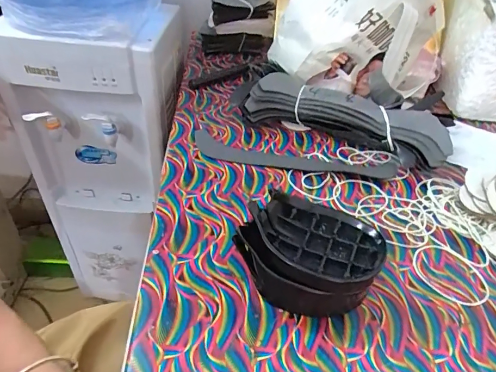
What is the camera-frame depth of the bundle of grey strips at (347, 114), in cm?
57.9
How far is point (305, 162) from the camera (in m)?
0.547
